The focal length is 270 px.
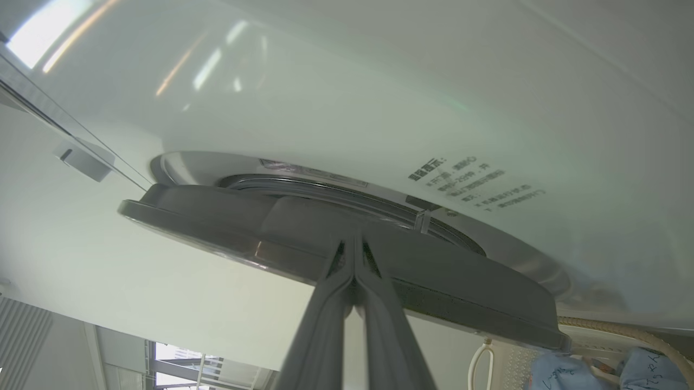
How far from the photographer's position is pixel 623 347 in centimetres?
33.6

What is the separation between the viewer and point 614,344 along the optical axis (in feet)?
1.115

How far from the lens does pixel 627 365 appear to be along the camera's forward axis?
33.1 cm

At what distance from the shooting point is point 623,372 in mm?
327

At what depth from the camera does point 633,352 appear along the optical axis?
326 mm
